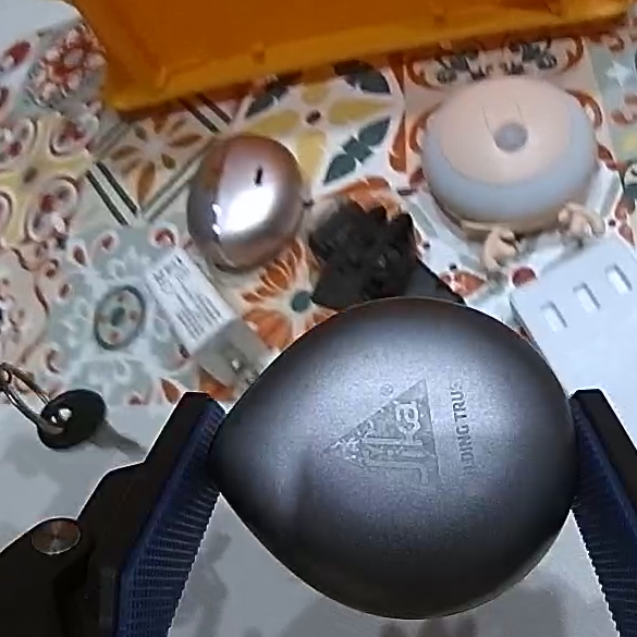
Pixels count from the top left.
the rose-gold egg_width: 53 mm
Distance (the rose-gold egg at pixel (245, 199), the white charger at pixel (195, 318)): 58 mm
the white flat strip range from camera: 221 mm
